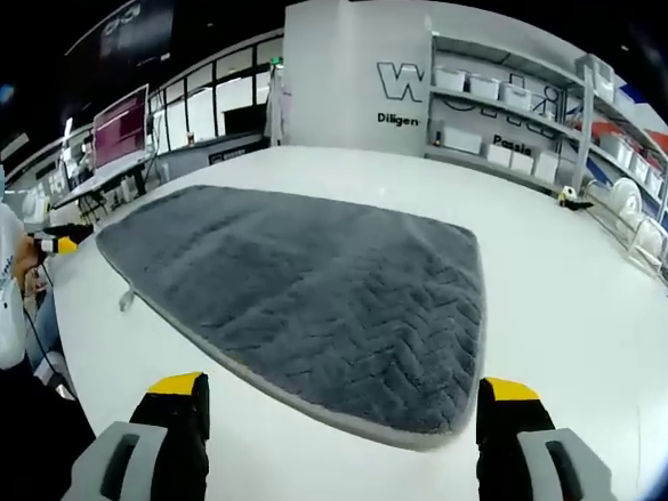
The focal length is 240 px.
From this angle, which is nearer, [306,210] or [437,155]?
[306,210]

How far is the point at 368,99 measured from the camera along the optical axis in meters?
2.33

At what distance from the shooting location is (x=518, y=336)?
6.69 inches

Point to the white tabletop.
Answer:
(554, 283)

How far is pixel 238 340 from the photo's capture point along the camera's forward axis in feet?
0.56

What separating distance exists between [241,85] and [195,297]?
4.44 meters

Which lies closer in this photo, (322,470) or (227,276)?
(322,470)

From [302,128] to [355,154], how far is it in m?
2.06

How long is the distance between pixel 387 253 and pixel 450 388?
0.566 feet

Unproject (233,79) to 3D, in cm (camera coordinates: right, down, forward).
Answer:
(-175.7, -307.2, 320.7)

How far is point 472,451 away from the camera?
93mm

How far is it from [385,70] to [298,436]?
2951mm

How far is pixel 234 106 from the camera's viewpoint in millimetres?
3468

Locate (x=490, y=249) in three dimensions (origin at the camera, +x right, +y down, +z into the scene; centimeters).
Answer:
(23.3, -0.6, 30.7)

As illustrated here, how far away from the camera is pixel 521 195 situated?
2.093ft

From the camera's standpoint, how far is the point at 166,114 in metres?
4.11

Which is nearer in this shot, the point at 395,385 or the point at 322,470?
the point at 322,470

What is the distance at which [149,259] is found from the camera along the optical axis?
10.61 inches
